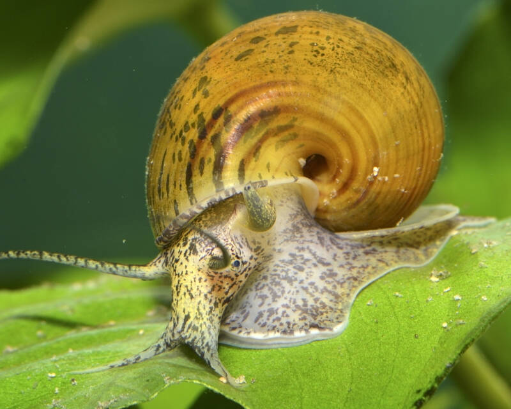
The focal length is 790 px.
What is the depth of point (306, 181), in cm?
11.0
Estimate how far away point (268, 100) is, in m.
0.104
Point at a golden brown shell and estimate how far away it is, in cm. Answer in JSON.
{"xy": [300, 121], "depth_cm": 10.7}
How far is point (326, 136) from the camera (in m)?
0.108
